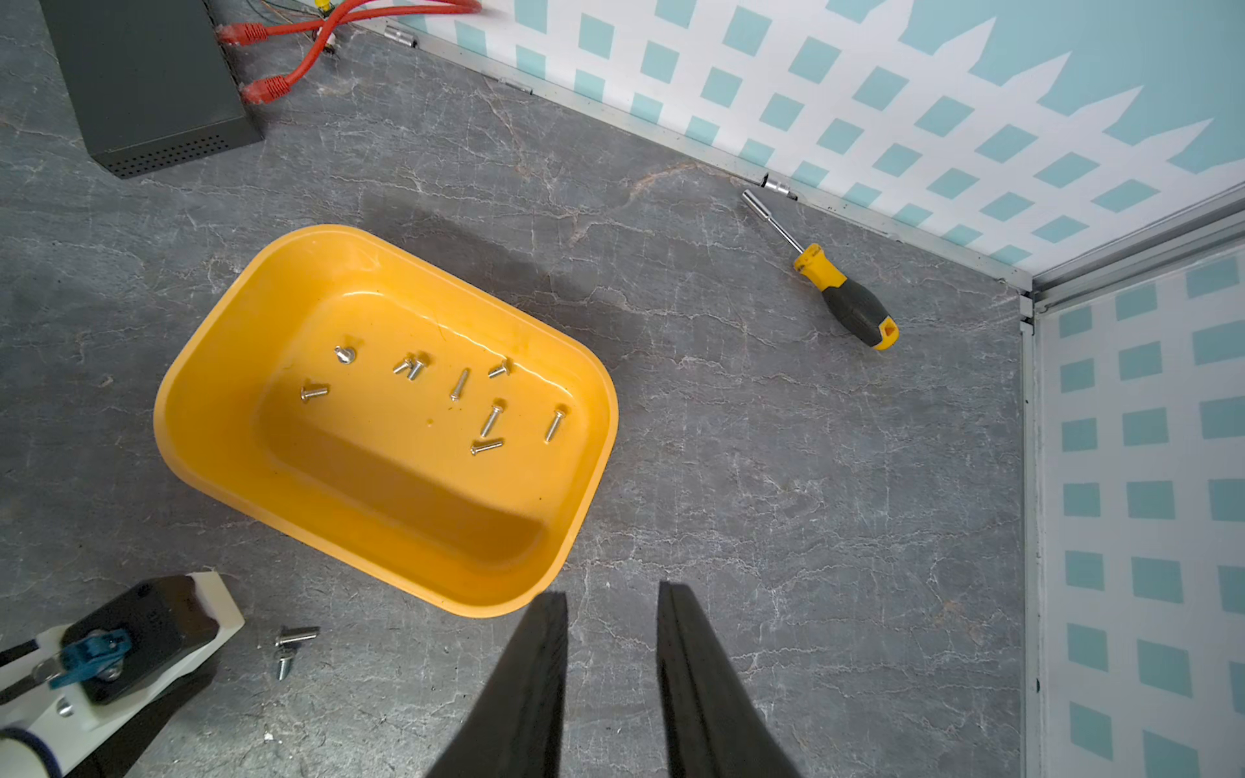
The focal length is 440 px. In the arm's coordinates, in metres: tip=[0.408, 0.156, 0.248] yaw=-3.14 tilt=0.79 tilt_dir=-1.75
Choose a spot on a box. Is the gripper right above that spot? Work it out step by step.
Box: at (201, 377)
Where the gripper would land: (563, 562)
Gap right in the picture ≈ -0.221 m
Gap up in the picture ≈ 0.097 m
Picture right, in the arm's axes = (cos(yaw), sin(yaw)) = (cos(-3.14), sin(-3.14)) = (-1.000, -0.002)
Picture up, in the arm's axes = (-sin(yaw), cos(yaw)) = (0.002, -1.000)
Move = gap right × picture right + gap up × picture up = -0.221 × (-1.000, -0.002) + 0.097 × (0.002, -1.000) = (0.221, -0.097) m
Goal = tip + move = (0.408, 0.156) + (0.221, -0.097) = (0.629, 0.059) m
Distance to move = √(0.221² + (-0.097)²) = 0.241 m
Lined up (within 0.02 m)? 0.241 ≥ 0.02, so no
